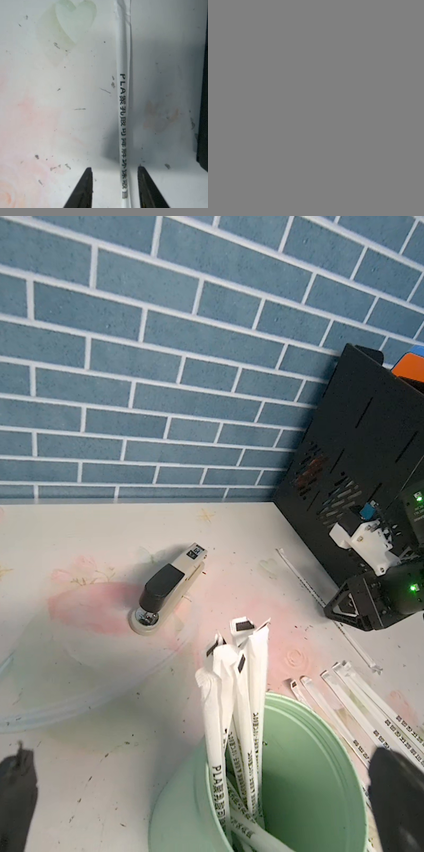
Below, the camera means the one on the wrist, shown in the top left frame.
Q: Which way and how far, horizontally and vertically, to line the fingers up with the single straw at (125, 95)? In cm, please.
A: 1.0 centimetres to the right, 3.7 centimetres up.
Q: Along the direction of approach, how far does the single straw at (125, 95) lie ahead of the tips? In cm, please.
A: Approx. 3.9 centimetres.
